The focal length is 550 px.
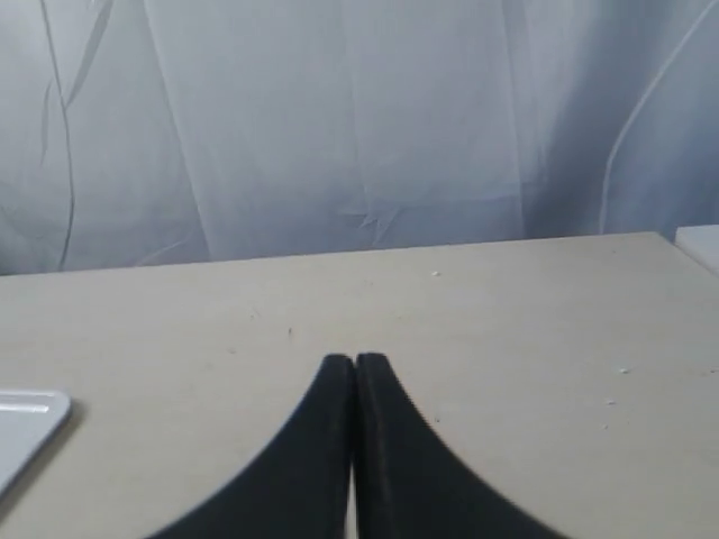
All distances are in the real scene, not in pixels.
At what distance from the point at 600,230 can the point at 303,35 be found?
0.495m

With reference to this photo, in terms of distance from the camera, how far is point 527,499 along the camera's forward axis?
34.3cm

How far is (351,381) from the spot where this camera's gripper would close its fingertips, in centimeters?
2.0

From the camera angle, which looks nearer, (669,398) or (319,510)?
(319,510)

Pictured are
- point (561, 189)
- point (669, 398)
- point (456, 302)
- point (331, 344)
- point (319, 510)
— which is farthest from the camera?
point (561, 189)

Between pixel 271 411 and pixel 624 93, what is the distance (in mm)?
601

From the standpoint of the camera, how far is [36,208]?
2.635ft

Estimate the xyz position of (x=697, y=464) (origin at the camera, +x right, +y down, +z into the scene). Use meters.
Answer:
(0.217, 0.140, 0.357)

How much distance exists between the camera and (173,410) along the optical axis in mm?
446

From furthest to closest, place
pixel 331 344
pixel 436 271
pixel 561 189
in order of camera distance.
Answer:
1. pixel 561 189
2. pixel 436 271
3. pixel 331 344

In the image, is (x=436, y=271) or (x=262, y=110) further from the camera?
(x=262, y=110)

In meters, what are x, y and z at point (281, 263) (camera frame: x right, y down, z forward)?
(-0.095, 0.021, 0.685)

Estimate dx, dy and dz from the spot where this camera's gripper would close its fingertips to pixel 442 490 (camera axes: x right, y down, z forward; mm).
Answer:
(11, -2, -51)

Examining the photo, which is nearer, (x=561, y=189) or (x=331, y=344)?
(x=331, y=344)

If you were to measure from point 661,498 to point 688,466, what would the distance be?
1.43 inches

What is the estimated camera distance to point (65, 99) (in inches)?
28.99

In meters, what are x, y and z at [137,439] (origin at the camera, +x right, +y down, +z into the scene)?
(-0.166, 0.145, 0.419)

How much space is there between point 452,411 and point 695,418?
169 mm

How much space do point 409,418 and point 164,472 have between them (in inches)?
13.91

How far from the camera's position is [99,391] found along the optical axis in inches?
18.77

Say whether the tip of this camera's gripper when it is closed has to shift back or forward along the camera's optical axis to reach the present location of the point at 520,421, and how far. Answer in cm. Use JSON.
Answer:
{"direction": "forward", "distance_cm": 28.4}

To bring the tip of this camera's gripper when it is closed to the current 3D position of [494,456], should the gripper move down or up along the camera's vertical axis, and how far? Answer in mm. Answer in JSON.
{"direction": "down", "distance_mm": 110}

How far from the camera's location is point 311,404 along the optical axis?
0.093 metres

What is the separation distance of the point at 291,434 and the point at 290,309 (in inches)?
19.74

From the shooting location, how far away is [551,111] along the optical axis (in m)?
0.734

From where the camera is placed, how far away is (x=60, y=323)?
1.937 ft

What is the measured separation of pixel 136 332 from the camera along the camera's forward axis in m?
0.561
